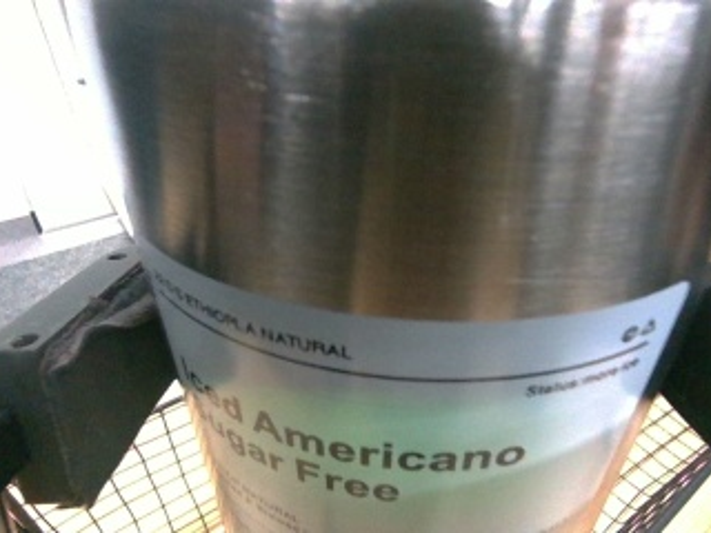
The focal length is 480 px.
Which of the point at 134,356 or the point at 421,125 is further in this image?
the point at 134,356

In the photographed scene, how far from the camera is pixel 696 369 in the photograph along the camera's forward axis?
0.239 feet

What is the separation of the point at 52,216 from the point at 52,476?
182.2 centimetres

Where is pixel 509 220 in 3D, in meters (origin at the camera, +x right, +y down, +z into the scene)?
(0.014, -0.004, 0.042)

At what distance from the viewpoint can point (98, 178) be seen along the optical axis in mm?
1802

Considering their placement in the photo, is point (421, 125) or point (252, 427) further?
point (252, 427)

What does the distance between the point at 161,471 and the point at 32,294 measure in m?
1.30

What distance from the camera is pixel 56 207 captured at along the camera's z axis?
1.65m

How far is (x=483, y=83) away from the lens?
0.121 feet

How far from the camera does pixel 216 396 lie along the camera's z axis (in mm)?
62

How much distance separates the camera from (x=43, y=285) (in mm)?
1344

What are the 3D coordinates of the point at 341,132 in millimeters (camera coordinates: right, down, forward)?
(-1, -11, 40)

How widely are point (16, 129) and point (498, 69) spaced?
6.275ft

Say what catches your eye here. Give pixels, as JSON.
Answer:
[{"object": "tumbler", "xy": [427, 254]}]

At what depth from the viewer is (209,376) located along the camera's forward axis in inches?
2.41

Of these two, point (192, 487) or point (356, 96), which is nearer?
point (356, 96)

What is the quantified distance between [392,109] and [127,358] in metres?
0.06

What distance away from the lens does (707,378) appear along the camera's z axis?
0.07 m
